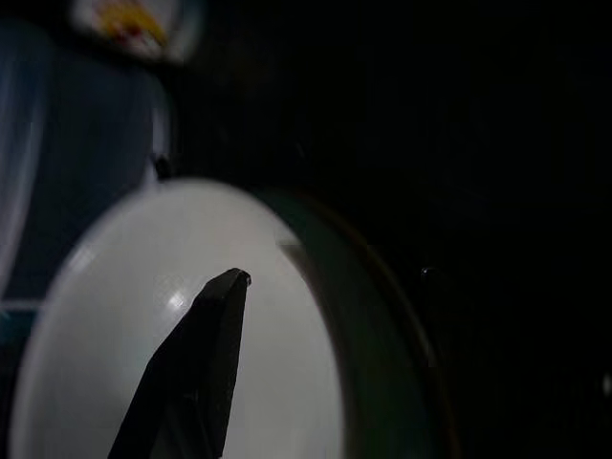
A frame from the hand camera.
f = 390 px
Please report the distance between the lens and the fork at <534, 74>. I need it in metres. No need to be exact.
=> not visible
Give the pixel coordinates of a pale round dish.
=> <144, 288>
